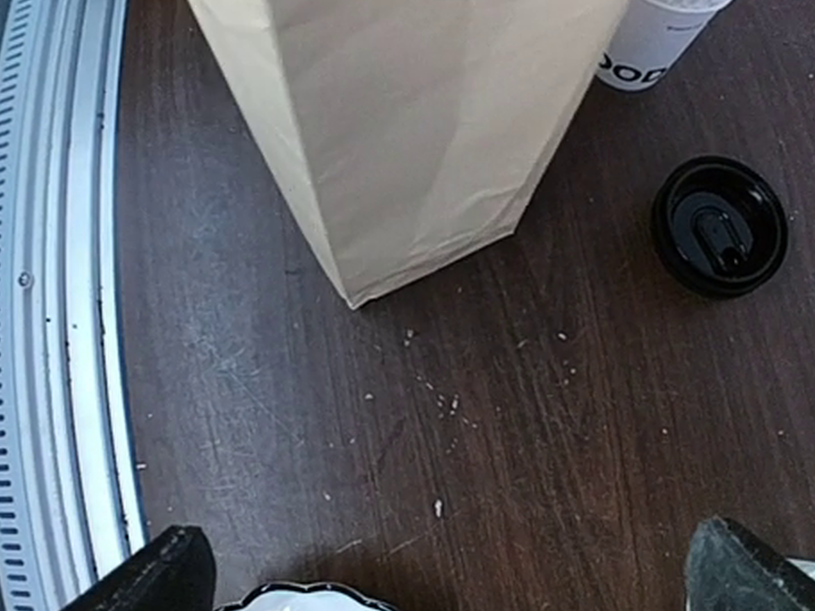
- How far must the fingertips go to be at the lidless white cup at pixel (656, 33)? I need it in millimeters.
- About 321 mm
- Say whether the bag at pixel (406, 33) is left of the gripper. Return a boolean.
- True
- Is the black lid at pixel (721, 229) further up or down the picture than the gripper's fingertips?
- Up
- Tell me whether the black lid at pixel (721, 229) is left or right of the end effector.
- Right
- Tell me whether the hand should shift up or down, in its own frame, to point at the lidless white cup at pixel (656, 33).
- Up
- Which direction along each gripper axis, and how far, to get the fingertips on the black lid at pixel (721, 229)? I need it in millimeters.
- Right: 176 mm / down: 48 mm / forward: 271 mm
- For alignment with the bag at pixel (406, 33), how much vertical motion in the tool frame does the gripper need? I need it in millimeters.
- Up: 77 mm
